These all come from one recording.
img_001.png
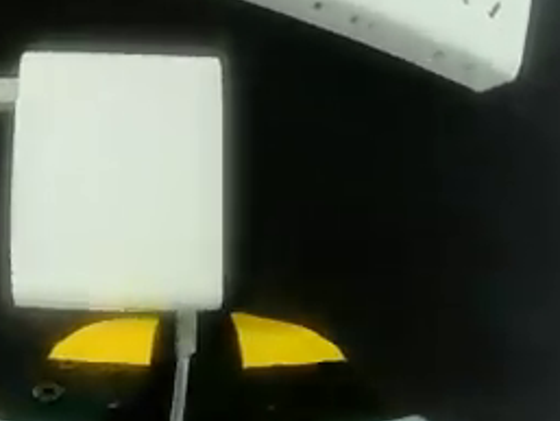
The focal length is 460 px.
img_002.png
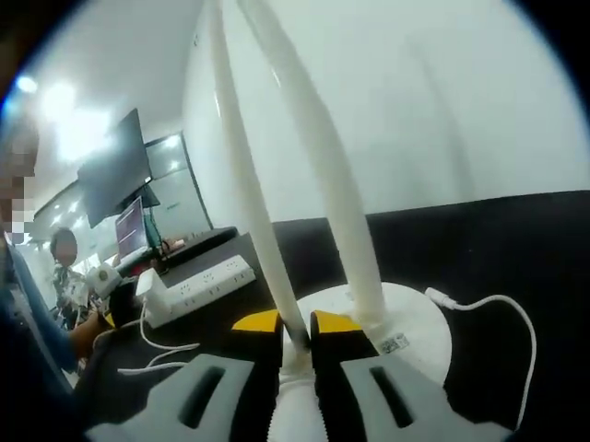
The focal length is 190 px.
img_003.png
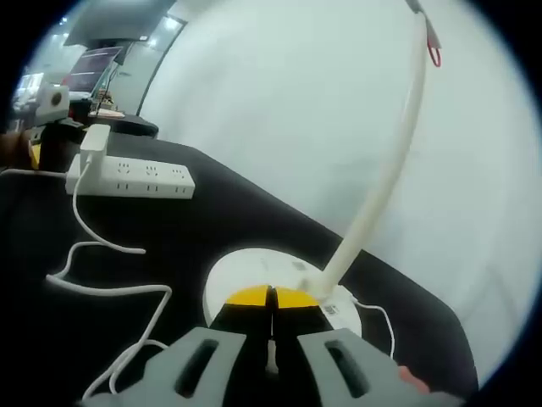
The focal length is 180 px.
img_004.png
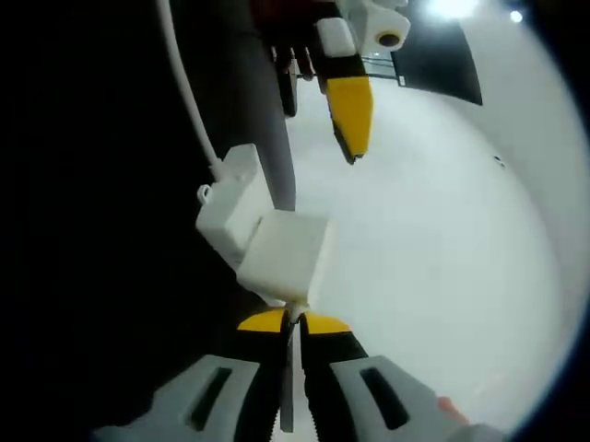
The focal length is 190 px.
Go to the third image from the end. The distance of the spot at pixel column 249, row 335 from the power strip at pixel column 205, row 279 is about 24.0 cm.
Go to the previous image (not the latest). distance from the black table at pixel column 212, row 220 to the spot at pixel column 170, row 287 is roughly 13.1 cm
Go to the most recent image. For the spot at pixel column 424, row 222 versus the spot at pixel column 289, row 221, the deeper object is the spot at pixel column 424, row 222.
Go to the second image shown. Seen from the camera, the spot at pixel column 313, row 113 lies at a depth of 7.8 cm.
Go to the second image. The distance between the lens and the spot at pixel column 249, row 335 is 7.6 cm.
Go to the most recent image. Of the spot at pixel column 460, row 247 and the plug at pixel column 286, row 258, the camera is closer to the plug at pixel column 286, row 258.
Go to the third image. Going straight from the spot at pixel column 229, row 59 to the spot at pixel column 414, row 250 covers 108.2 cm.
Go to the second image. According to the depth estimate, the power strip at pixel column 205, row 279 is 27.8 cm from the camera.
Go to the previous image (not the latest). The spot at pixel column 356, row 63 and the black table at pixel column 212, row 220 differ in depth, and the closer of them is the black table at pixel column 212, row 220.
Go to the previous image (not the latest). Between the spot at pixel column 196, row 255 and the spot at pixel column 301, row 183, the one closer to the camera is the spot at pixel column 196, row 255.
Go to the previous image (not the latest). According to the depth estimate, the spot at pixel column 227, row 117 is 66.0 cm from the camera.
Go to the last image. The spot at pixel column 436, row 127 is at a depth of 107.7 cm.
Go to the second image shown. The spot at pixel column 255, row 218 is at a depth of 8.4 cm.
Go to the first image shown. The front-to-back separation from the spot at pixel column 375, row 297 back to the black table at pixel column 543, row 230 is 2.5 cm.
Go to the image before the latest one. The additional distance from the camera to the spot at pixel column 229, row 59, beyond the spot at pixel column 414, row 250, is 36.9 cm.
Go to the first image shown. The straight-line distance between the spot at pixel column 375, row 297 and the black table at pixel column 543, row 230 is 8.9 cm.
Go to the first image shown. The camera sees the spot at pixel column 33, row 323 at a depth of 12.4 cm.
